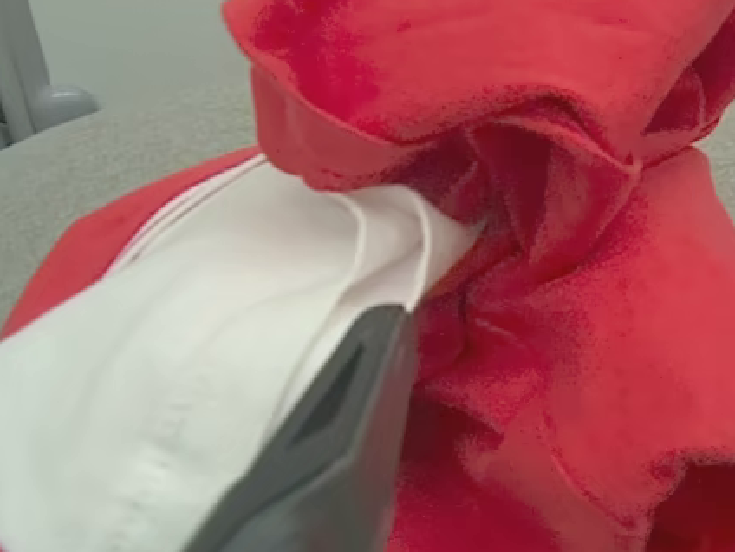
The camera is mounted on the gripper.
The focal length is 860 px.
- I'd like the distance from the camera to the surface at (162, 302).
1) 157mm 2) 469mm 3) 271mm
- 1) 157mm
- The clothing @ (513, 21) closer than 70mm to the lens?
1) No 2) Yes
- 1) No
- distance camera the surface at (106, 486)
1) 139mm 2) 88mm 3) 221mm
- 1) 139mm
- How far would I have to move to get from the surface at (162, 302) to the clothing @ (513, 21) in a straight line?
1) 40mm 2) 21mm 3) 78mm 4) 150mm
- 3) 78mm
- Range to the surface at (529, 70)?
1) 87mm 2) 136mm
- 2) 136mm
